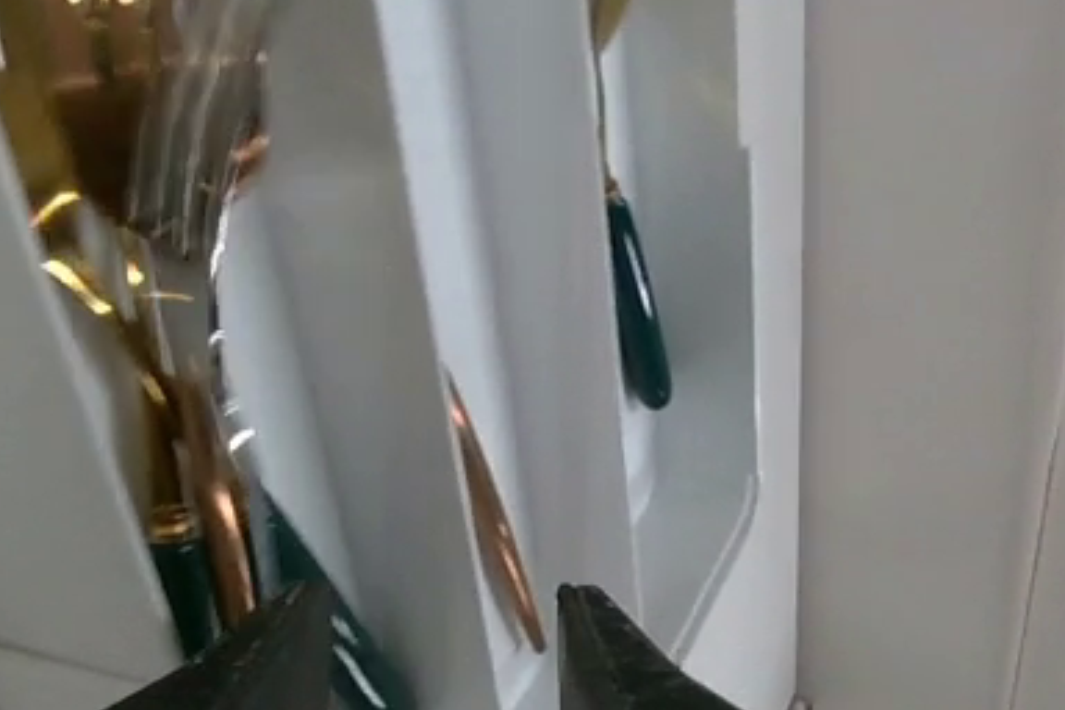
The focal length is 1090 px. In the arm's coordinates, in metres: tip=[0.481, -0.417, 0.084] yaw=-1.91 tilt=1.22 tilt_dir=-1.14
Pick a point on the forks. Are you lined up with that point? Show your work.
Forks: pixel (112, 56)
Where the gripper would land if it went straight down: (178, 568)
Gap right in the picture ≈ -0.017 m
Gap up in the picture ≈ 0.072 m
Picture right, in the arm's axes = (cos(yaw), sin(yaw)) = (cos(-1.91), sin(-1.91)) = (-0.333, -0.943)
Picture up, in the arm's axes = (-sin(yaw), cos(yaw)) = (0.943, -0.333)
Move = gap right × picture right + gap up × picture up = -0.017 × (-0.333, -0.943) + 0.072 × (0.943, -0.333) = (0.074, -0.008) m
Target = tip + move = (0.481, -0.417) + (0.074, -0.008) = (0.555, -0.425) m
Distance to move = √(0.074² + (-0.008)²) = 0.074 m
Lined up (within 0.02 m)? 0.074 ≥ 0.02, so no
